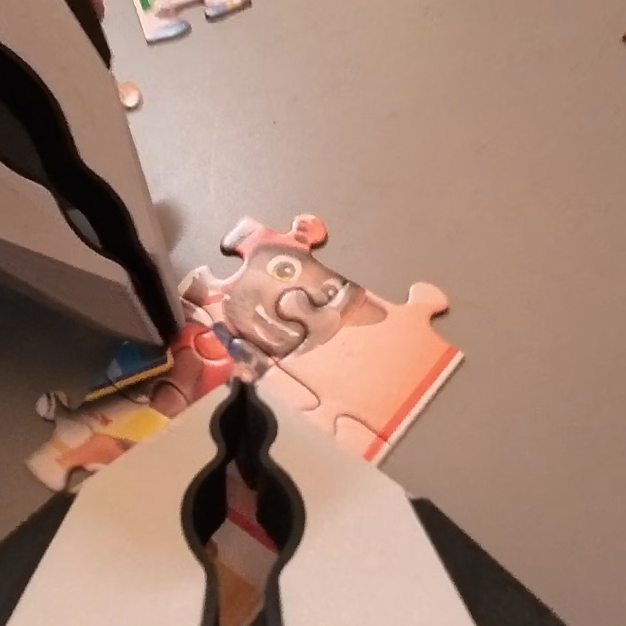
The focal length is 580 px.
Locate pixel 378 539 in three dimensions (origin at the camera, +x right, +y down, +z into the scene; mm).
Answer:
(10, 34, 83)

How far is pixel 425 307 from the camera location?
17.0cm

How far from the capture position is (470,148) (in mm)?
195

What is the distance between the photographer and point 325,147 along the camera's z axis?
0.20m

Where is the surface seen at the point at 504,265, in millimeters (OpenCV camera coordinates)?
(52, -10, 176)

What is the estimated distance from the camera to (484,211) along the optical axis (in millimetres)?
185

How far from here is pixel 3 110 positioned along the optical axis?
14.8cm

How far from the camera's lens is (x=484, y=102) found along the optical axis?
0.666 ft

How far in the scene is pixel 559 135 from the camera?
0.20 m

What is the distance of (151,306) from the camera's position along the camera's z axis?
0.16m

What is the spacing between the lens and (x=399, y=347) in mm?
165

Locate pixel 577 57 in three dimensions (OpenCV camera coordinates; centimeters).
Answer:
(7.8, -7.3, 21.0)
